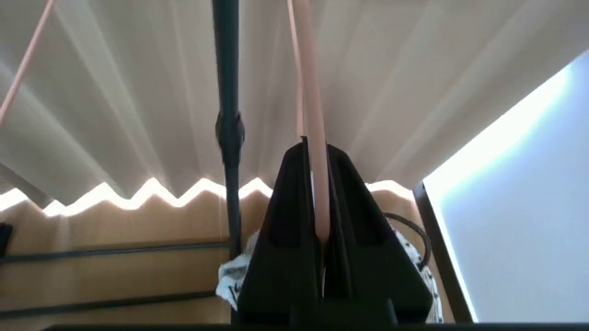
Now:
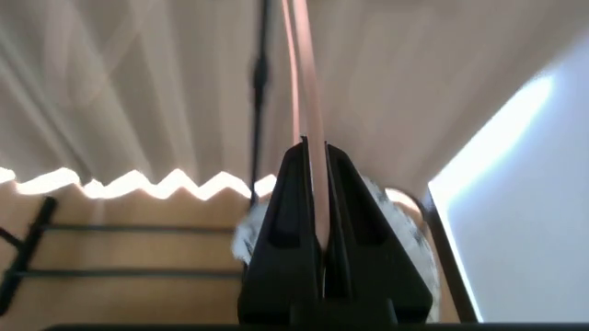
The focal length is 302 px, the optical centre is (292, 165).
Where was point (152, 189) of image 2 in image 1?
[122, 203]
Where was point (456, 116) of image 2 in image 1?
[456, 114]
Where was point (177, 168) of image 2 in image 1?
[151, 177]
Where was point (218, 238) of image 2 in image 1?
[202, 252]
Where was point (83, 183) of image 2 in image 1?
[40, 205]
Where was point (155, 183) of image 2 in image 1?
[127, 196]
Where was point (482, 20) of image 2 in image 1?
[501, 17]
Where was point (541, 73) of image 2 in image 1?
[559, 74]
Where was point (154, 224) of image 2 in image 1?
[128, 244]
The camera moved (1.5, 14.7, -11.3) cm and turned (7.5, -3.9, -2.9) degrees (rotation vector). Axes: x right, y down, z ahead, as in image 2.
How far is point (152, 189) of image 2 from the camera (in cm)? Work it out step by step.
In image 1: (122, 203)
Lens distortion: small
Without the rotation = (122, 203) rotated by (-7.5, 3.9, 2.9) degrees = (142, 234)
Parallax in y = 234 - 189 = 45 px
Pixels from centre = 234 - 165 = 69 px
Depth = (focal length * move down - pixels from centre * move ahead) / parallax = (302 * 14.7 - 69 * (-11.3)) / 45 = (4439.4 - (-779.7)) / 45 = 5219.1 / 45 = 116.0 cm
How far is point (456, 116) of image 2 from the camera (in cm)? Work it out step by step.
In image 1: (456, 114)
Lens distortion: small
Without the rotation = (456, 114) rotated by (-7.5, 3.9, 2.9) degrees = (483, 162)
Parallax in y = 162 - 116 = 46 px
Pixels from centre = 162 - 165 = -3 px
Depth = (focal length * move down - pixels from centre * move ahead) / parallax = (302 * 14.7 - (-3) * (-11.3)) / 46 = (4439.4 - 33.9) / 46 = 4405.5 / 46 = 95.8 cm
